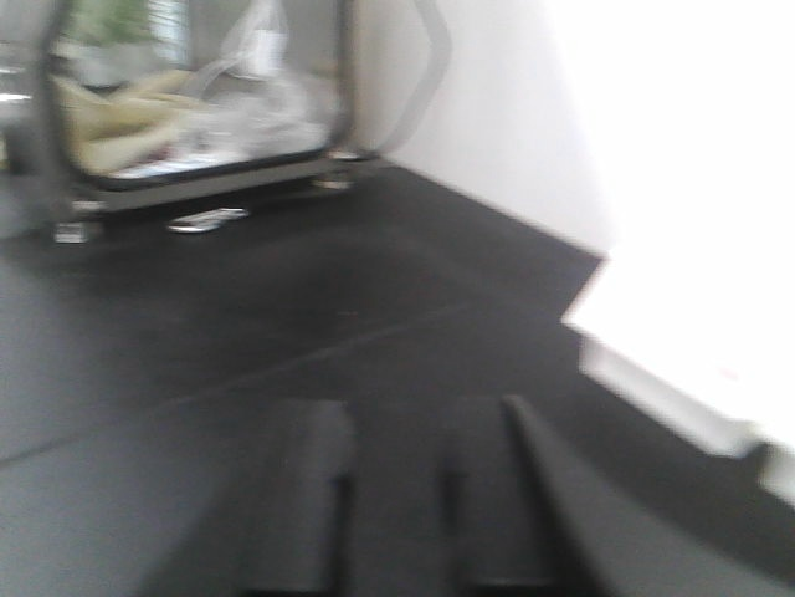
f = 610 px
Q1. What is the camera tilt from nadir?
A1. 62°

